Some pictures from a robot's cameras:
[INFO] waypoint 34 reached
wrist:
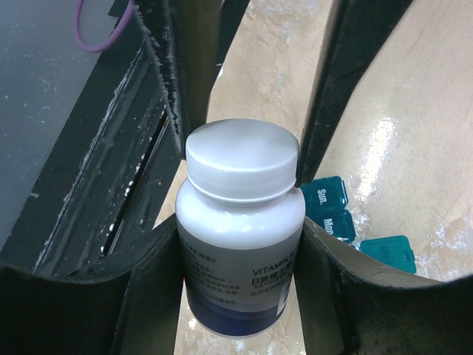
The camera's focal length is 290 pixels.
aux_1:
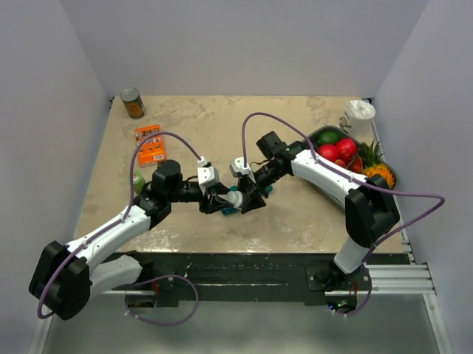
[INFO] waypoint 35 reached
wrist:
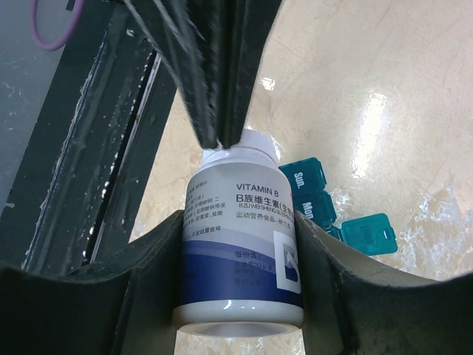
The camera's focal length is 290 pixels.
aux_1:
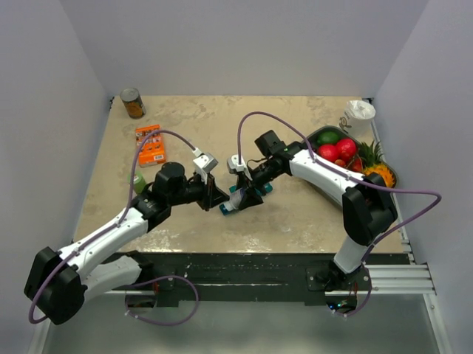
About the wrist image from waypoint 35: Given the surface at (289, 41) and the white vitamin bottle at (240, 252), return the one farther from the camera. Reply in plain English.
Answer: The surface at (289, 41) is the farther one.
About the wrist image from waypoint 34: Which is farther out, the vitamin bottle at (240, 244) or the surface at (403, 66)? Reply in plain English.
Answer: The surface at (403, 66), it's more distant.
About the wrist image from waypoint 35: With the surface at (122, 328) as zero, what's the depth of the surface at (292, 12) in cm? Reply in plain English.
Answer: The gap is 22.8 cm.
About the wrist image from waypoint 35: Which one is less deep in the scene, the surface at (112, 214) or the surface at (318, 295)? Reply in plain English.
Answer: The surface at (318, 295) is closest.
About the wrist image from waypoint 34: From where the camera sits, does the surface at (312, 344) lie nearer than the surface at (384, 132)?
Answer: yep
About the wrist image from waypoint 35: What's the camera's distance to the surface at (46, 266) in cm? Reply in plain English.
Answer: Maybe 29.6 cm.
